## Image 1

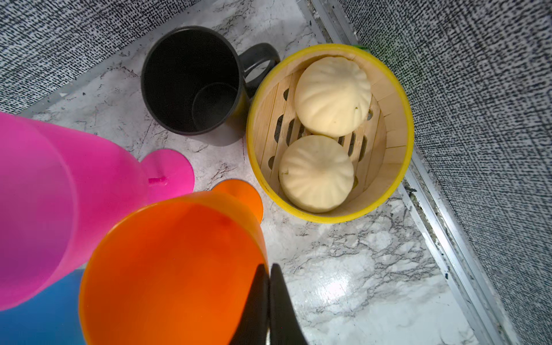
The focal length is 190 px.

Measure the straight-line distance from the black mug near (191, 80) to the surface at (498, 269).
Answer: The actual distance between the black mug near (191, 80) and the surface at (498, 269) is close to 45.4 cm.
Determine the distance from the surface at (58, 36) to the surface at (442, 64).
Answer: The segment joining the surface at (58, 36) and the surface at (442, 64) has a length of 40.6 cm.
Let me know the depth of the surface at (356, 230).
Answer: The camera sees the surface at (356, 230) at a depth of 25.0 cm.
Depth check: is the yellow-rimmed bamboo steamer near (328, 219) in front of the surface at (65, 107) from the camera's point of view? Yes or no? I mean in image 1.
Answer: yes
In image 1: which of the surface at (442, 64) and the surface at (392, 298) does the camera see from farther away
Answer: Comparing the surface at (442, 64) with the surface at (392, 298), the object at greater depth is the surface at (392, 298).
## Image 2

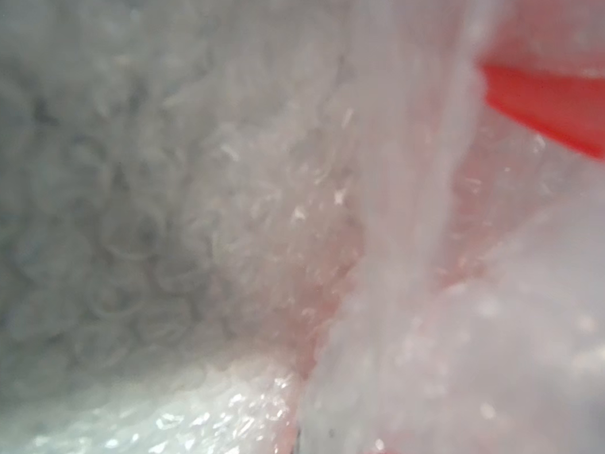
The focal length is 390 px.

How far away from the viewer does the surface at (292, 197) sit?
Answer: Along the camera's viewing axis, the surface at (292, 197) is 7.5 cm out.
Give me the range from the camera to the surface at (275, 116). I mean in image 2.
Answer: The surface at (275, 116) sits 6.4 cm from the camera.
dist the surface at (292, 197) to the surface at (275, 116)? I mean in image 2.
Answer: The direct distance between the surface at (292, 197) and the surface at (275, 116) works out to 1.6 cm.
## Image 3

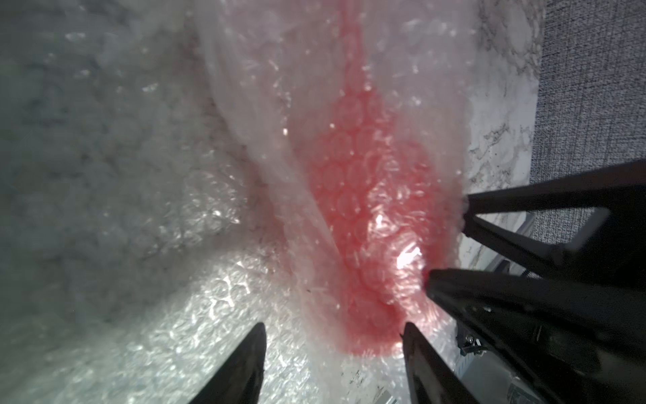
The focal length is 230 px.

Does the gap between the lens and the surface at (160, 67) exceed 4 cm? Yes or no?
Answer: yes
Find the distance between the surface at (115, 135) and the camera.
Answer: The distance from the camera to the surface at (115, 135) is 8.5 cm.
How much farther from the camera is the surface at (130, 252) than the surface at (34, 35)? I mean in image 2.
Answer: The surface at (130, 252) sits deeper in the scene than the surface at (34, 35), by 2.0 cm.
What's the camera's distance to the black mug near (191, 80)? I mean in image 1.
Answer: The estimated depth of the black mug near (191, 80) from the camera is 21.2 cm.
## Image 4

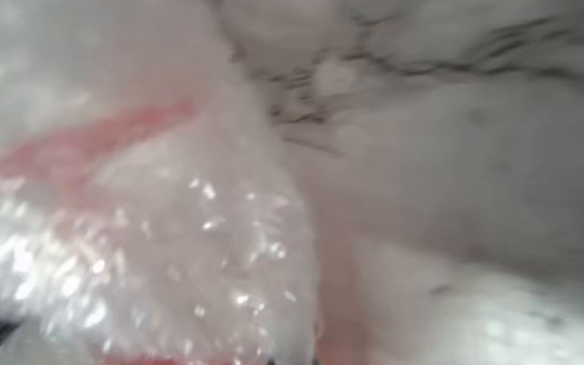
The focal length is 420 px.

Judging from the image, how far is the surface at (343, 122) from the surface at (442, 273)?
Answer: Going straight from the surface at (343, 122) to the surface at (442, 273) covers 4.3 cm.
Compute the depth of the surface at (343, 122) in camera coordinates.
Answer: Measured from the camera, the surface at (343, 122) is 10.9 cm away.
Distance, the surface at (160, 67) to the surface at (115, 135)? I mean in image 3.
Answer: As the crow flies, the surface at (160, 67) to the surface at (115, 135) is 3.0 cm.
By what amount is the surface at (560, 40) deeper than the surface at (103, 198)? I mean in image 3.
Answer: Relative to the camera, the surface at (560, 40) is deeper than the surface at (103, 198) by 35.7 cm.
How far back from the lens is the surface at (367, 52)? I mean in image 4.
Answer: The camera's distance to the surface at (367, 52) comes out to 9.7 cm.
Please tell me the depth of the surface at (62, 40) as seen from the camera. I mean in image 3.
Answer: The estimated depth of the surface at (62, 40) from the camera is 7.4 cm.
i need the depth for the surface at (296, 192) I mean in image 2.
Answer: The camera is separated from the surface at (296, 192) by 7.5 cm.
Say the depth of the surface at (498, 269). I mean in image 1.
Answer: Looking through the camera, the surface at (498, 269) is about 26.1 cm away.
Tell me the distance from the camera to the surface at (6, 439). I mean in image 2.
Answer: The surface at (6, 439) is at a depth of 7.0 cm.
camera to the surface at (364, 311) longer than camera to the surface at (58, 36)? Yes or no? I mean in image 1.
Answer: yes
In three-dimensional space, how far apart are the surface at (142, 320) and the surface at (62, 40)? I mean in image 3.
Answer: The distance of the surface at (142, 320) from the surface at (62, 40) is about 10.2 cm.
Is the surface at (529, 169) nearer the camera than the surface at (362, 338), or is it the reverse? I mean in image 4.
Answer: Between the surface at (529, 169) and the surface at (362, 338), the one that comes first in depth is the surface at (529, 169).
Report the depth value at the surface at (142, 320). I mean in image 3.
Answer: The surface at (142, 320) is at a depth of 10.0 cm.
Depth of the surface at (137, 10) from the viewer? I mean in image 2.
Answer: Along the camera's viewing axis, the surface at (137, 10) is 4.6 cm out.
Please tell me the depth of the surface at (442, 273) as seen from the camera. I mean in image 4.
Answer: The distance from the camera to the surface at (442, 273) is 10.4 cm.
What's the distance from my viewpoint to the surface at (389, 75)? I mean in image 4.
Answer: The depth of the surface at (389, 75) is 9.6 cm.
